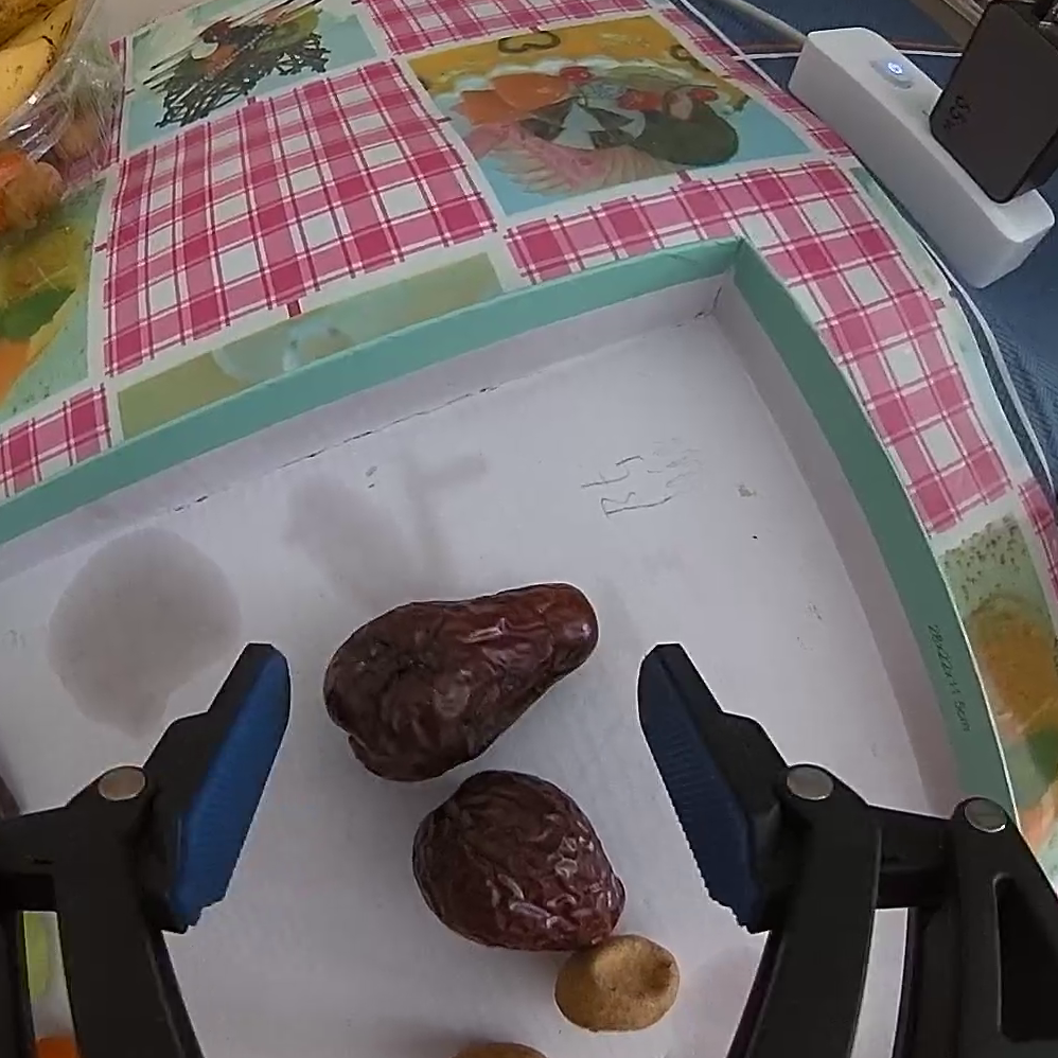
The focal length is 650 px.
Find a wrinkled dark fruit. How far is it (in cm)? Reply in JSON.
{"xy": [429, 680], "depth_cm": 11.1}
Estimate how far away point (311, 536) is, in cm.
15.0
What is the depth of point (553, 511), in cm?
14.6
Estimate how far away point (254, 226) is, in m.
0.180
